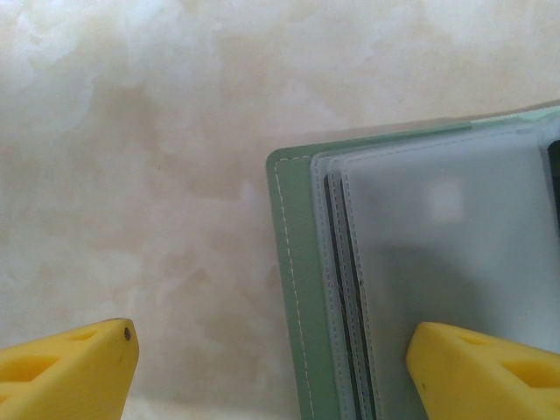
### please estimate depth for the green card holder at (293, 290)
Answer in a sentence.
That's 9.8 cm.

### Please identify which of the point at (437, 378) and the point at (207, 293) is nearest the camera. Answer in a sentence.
It looks like the point at (437, 378) is nearer.

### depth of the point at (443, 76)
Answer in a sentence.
The point at (443, 76) sits about 10.0 cm away.

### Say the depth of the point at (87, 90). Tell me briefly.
Somewhere near 12.1 cm.

